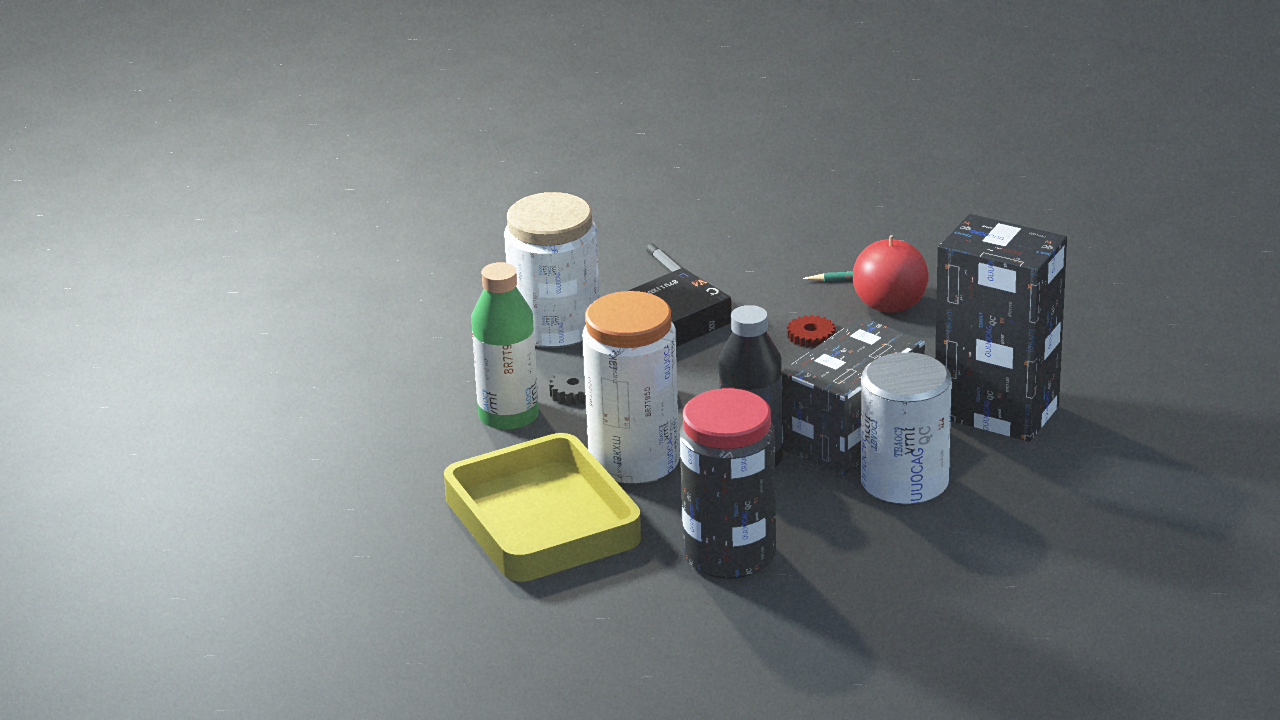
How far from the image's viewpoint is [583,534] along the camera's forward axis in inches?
95.29

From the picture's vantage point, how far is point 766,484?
2370 millimetres

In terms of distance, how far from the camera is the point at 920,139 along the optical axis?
9.991ft

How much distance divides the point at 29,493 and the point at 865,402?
71.9cm

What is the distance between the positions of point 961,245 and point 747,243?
401 millimetres

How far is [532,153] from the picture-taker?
304.8 cm

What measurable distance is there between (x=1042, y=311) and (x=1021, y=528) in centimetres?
19.0

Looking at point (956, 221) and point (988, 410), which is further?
point (956, 221)

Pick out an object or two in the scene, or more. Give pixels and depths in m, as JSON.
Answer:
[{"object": "gear", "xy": [810, 330], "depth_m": 2.730}]

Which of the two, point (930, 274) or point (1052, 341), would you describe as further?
point (930, 274)

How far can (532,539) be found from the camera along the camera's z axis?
245.8cm

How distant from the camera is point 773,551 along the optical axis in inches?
95.10

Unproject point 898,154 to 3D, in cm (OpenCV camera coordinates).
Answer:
(26.2, -20.9, 301.9)

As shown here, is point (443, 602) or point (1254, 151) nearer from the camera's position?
point (443, 602)

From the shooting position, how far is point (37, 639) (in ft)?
7.770

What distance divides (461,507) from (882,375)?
36.7cm

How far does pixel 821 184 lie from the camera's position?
9.745 ft

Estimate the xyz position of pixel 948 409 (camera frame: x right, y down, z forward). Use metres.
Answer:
(0.255, 0.041, 2.458)
